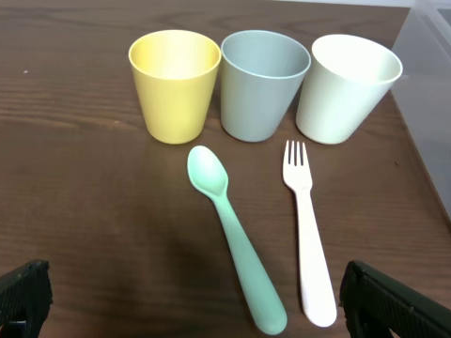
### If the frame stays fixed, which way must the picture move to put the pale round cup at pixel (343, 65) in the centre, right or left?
left

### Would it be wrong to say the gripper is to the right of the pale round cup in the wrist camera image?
yes

